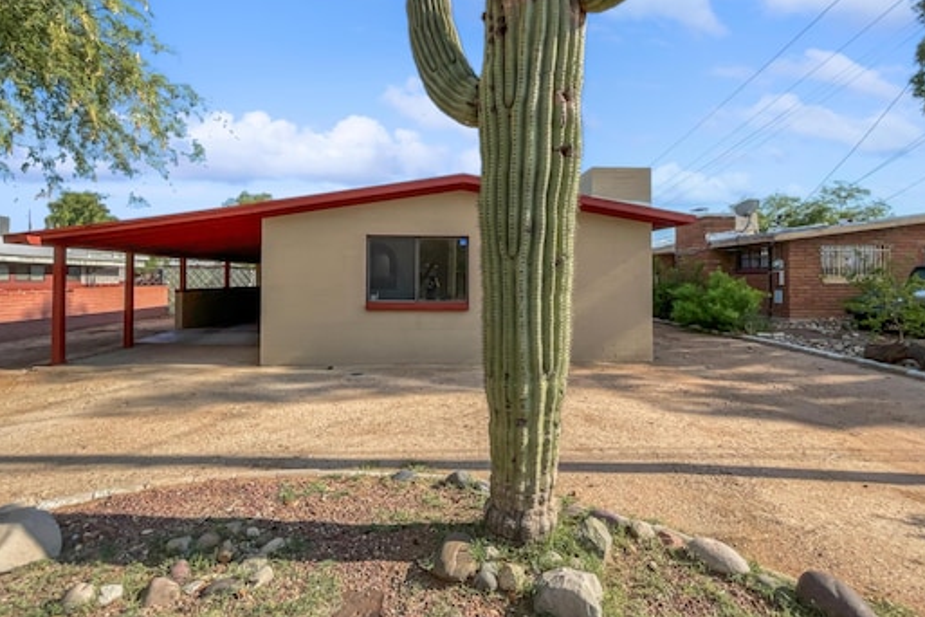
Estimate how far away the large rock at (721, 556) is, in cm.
301.4
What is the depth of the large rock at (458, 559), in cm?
283.4
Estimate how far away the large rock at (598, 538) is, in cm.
306.6
